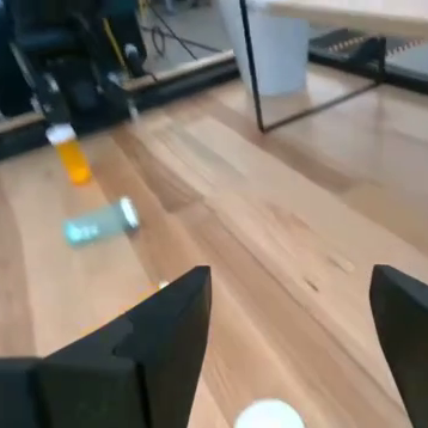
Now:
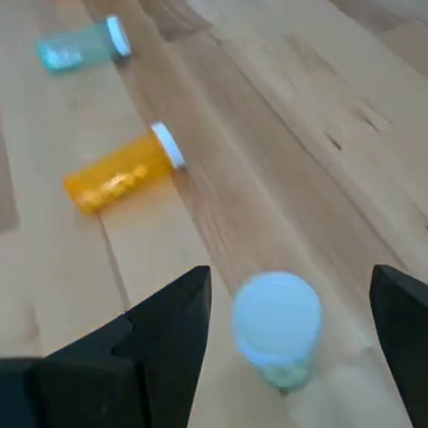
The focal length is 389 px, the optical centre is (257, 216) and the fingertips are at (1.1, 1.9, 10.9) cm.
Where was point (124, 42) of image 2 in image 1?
[134, 216]
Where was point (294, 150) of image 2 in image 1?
[279, 295]
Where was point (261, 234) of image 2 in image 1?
[255, 371]
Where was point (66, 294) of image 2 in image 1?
out of view
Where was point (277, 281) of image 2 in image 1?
[268, 409]
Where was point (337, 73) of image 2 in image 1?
[312, 230]
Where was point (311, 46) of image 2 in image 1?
[287, 208]
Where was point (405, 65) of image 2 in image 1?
[364, 218]
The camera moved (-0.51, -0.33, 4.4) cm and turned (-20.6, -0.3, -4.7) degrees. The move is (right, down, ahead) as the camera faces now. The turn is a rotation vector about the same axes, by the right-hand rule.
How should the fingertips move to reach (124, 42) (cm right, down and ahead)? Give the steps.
Match in image 1: (134, 216)
Lens distortion: small, but the shift is too small to rely on once the turn is undone
Depth by eye ≈ 29.1 cm
Right of the camera = (x − centre x) × depth / focal length = (124 − 257) × 29.1 / 389 = -9.9 cm
Down from the camera = (y − centre y) × depth / focal length = (42 − 216) × 29.1 / 389 = -13.0 cm
Offset = (right, down, depth) − fingertips = (-9.9, -13.0, 29.1) − (1.1, 1.9, 10.9) = (-11.0, -14.9, 18.2) cm
Is that point where the fingertips would close? no
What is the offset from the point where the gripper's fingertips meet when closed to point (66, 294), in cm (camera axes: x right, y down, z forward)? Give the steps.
Match in image 1: out of view, so can't triangulate
Depth by eye ≈ 19.4 cm
Right of the camera = (x − centre x) × depth / focal length = (66 − 257) × 19.4 / 389 = -9.5 cm
Down from the camera = (y − centre y) × depth / focal length = (294 − 216) × 19.4 / 389 = 3.9 cm
Offset = (right, down, depth) − fingertips = (-9.5, 3.9, 19.4) − (1.1, 1.9, 10.9) = (-10.6, 2.0, 8.5) cm
Is that point where the fingertips would close? no
